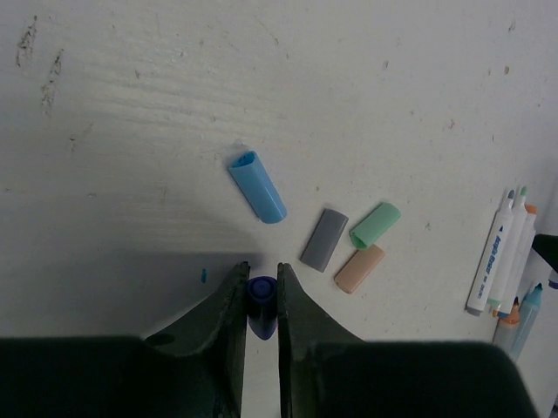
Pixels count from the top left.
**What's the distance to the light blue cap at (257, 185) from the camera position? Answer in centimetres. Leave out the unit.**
13.5

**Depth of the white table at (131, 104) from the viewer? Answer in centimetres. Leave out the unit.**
11.0

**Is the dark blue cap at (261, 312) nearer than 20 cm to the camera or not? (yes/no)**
Yes

